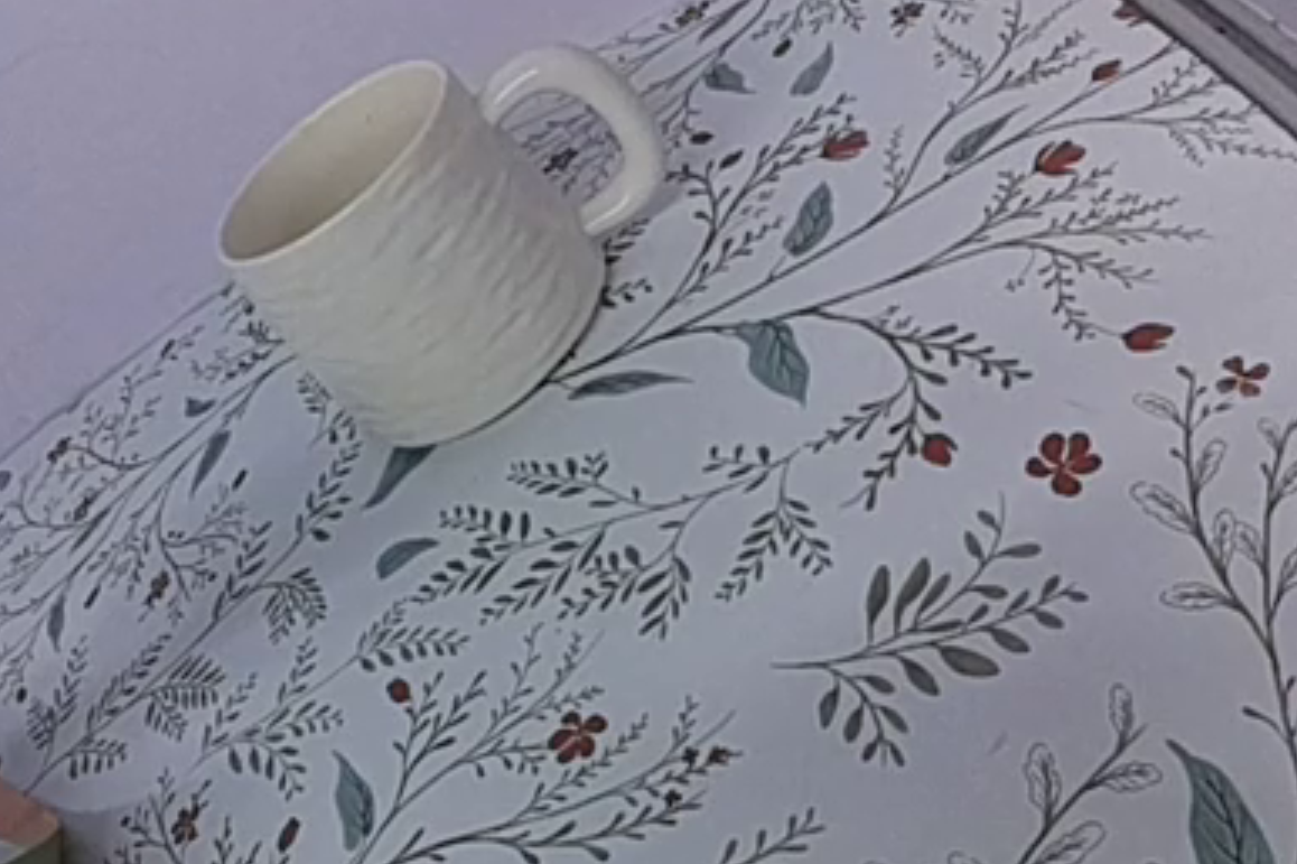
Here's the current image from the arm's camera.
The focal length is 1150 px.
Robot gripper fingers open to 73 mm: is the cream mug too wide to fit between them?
Yes.
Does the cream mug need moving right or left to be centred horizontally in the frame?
right
